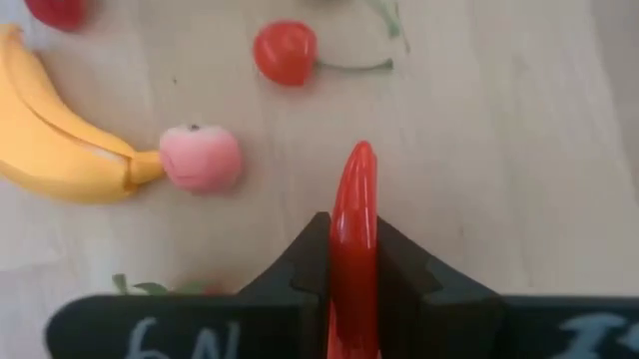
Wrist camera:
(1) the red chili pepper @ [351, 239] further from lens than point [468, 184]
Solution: no
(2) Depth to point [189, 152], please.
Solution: 11.9 cm
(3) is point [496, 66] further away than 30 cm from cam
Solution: no
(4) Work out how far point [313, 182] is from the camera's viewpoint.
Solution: 13.9 cm
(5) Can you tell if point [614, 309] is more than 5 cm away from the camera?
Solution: no
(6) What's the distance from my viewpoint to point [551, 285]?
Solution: 13.0 cm
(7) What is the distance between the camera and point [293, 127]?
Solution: 14.0 cm
